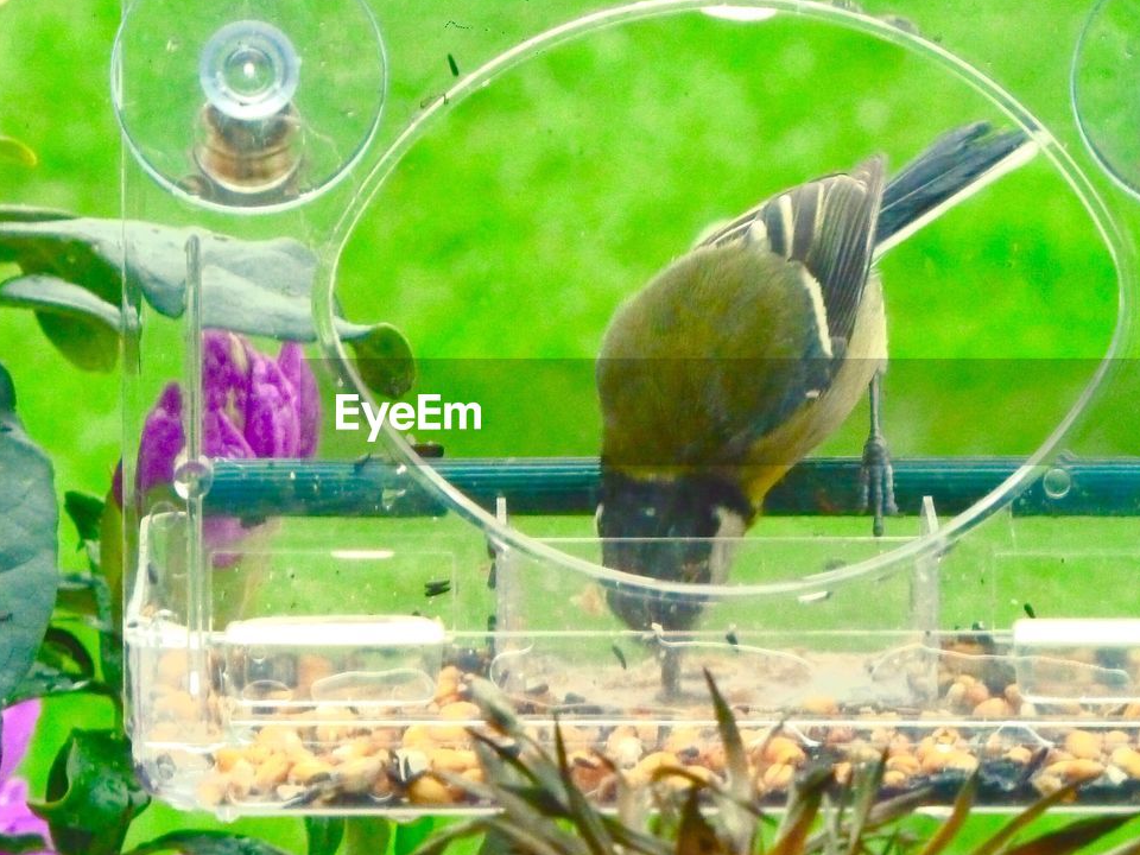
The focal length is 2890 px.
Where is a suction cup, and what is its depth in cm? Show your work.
Position in the image: (249, 77)
Edges: (121, 122), (377, 29)
Size in the image = √((377 − 121)² + (122 − 29)²) = 272 px
Real size ≈ 4.6 cm
Distance = focal length × real size ÷ size in the image = 2890 × 4.6 ÷ 272 = 48.9 cm
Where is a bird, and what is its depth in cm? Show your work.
Position in the image: (755, 369)
Edges: (609, 607), (979, 122)
Size in the image = √((979 − 609)² + (607 − 122)²) = 610 px
Real size ≈ 10.8 cm
Distance = focal length × real size ÷ size in the image = 2890 × 10.8 ÷ 610 = 51.2 cm
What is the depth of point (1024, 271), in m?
0.508
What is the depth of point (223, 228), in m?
0.487
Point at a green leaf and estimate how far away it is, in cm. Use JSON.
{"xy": [160, 274], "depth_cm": 48.5}
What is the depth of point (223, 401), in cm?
49.5
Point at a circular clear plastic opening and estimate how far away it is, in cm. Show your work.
Position in the image: (663, 207)
Edges: (359, 201), (1125, 242)
Size in the image = √((1125 − 359)² + (242 − 201)²) = 767 px
Real size ≈ 13.3 cm
Distance = focal length × real size ÷ size in the image = 2890 × 13.3 ÷ 767 = 50.1 cm
